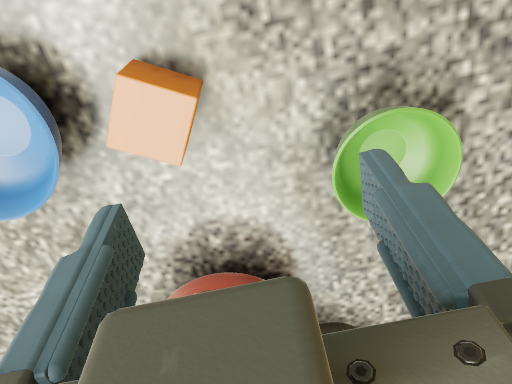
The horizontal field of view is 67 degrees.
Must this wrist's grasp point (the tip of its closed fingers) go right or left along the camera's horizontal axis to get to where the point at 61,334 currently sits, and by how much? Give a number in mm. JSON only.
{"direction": "left", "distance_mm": 46}

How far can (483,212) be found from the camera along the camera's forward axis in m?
0.406

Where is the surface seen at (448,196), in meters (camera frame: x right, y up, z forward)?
(0.197, -0.005, 0.394)

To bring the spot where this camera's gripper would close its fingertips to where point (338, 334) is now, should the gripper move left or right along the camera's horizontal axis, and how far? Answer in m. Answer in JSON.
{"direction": "right", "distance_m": 0.019}

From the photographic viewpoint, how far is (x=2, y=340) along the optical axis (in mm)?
485

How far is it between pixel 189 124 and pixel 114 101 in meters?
0.056

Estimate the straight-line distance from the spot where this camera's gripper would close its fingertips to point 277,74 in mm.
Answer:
198

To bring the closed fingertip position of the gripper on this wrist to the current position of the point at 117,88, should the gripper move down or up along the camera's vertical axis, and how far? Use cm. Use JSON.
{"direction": "up", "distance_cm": 8.0}

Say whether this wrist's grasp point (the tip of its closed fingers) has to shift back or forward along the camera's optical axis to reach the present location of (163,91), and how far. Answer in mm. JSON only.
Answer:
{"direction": "forward", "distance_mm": 121}

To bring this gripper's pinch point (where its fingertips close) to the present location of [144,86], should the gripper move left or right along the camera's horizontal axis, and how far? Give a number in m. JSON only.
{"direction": "left", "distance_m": 0.076}

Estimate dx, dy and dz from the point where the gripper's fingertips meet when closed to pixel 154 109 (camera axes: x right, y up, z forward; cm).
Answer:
(-7.1, 6.7, 12.7)

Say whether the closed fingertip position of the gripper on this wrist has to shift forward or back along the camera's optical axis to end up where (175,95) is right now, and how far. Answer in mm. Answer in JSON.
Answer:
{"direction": "forward", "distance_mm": 123}

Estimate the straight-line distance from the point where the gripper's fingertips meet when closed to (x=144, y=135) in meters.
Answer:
0.168

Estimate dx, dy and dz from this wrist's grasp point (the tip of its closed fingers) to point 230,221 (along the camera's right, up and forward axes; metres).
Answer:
(-0.022, -0.025, 0.243)

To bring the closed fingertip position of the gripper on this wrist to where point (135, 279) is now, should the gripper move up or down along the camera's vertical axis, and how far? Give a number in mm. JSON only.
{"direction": "down", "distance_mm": 28}

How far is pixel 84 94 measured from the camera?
12.92 inches

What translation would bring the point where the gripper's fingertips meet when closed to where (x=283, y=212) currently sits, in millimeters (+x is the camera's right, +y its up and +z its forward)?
(33, -15, 240)

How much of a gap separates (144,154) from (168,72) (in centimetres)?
7.0

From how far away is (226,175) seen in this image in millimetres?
373

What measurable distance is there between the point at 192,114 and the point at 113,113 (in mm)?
58
